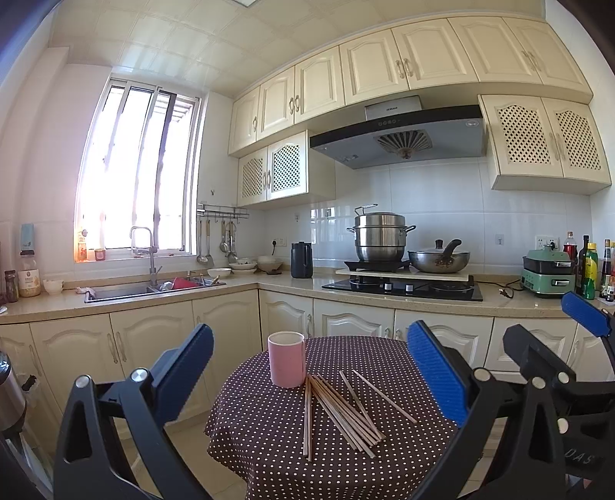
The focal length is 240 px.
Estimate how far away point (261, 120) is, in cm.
152.0
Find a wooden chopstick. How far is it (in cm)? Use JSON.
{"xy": [342, 375], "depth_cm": 49.5}
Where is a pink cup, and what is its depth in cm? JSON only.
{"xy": [287, 346], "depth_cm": 45.4}
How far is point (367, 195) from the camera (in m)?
1.529
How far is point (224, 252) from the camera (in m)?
1.792
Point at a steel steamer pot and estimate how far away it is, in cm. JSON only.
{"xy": [381, 233], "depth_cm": 111.9}
